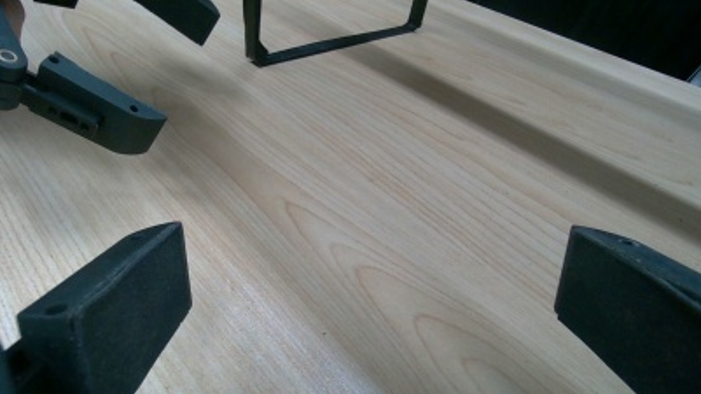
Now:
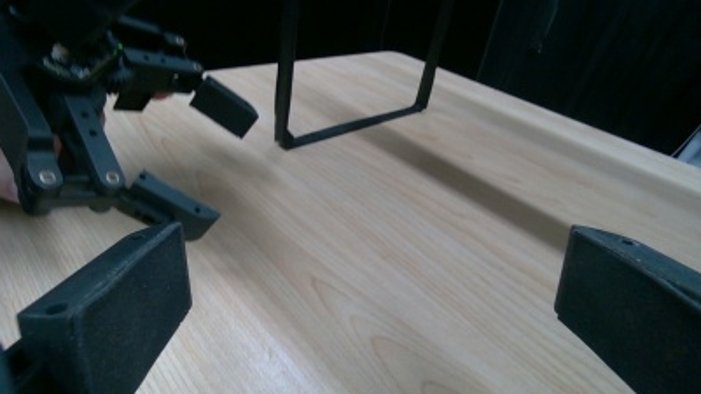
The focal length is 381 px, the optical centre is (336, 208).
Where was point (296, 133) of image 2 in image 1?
[271, 49]
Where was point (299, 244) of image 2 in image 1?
[272, 166]
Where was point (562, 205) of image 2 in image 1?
[570, 128]
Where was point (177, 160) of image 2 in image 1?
[128, 75]
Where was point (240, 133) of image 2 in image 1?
[198, 39]
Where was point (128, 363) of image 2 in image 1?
on the gripper
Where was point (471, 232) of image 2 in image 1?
[470, 154]
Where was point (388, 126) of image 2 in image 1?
[377, 45]
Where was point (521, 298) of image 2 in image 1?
[528, 224]
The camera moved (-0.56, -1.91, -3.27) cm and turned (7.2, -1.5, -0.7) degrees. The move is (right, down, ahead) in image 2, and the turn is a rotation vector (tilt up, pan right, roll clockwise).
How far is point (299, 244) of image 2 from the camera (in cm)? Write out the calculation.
Match in image 1: (272, 166)
Lens distortion: small
Corrected for the turn = (272, 166) rotated by (-7.2, 1.5, 0.7) degrees = (283, 213)
Disparity in y = 213 − 244 = -31 px
Pixels from centre = 213 − 208 = 5 px
Depth = (focal length × move down − pixels from centre × move ahead) ÷ disparity = (381 × (-1.91) − 5 × (-3.27)) ÷ (-31) = (-727.71 − (-16.35)) ÷ (-31) = -711.36 ÷ (-31) = 22.9 cm
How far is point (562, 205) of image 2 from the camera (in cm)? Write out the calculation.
Match in image 1: (570, 128)
Lens distortion: small
Corrected for the turn = (570, 128) rotated by (-7.2, 1.5, 0.7) degrees = (580, 179)
Disparity in y = 179 − 205 = -26 px
Pixels from centre = 179 − 208 = -29 px
Depth = (focal length × move down − pixels from centre × move ahead) ÷ disparity = (381 × (-1.91) − (-29) × (-3.27)) ÷ (-26) = (-727.71 − 94.83) ÷ (-26) = -822.54 ÷ (-26) = 31.6 cm
